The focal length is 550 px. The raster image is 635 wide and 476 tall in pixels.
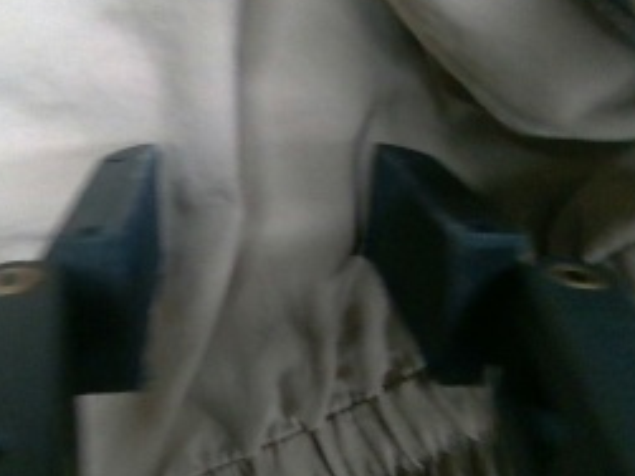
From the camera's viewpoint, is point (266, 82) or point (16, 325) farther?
point (266, 82)

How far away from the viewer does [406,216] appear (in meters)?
0.093

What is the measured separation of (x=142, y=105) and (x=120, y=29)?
0.046 feet

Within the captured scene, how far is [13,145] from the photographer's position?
93 mm

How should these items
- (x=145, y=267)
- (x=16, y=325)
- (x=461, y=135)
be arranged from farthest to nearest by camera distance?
(x=461, y=135) → (x=145, y=267) → (x=16, y=325)

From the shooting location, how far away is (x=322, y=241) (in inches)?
4.27

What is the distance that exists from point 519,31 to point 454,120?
0.067ft

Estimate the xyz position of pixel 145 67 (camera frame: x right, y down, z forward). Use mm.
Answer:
(-31, -31, 96)

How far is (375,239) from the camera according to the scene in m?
0.105

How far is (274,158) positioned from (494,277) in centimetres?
4.4

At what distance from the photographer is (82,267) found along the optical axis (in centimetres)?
7.3

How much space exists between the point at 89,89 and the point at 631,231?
10.1 centimetres

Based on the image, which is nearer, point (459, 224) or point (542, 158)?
point (459, 224)

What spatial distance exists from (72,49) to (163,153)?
0.025 meters

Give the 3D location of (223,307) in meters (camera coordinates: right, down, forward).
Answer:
(-0.019, 0.014, 0.107)

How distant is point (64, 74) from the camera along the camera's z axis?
0.093m

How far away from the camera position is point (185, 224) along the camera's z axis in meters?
0.103

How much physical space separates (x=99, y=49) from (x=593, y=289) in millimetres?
86

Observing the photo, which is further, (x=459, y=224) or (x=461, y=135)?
(x=461, y=135)

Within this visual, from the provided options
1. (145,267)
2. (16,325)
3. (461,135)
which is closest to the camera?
(16,325)

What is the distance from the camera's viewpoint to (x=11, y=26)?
0.089 meters

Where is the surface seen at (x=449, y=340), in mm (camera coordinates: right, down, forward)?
(19, 15, 83)

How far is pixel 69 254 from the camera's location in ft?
0.238
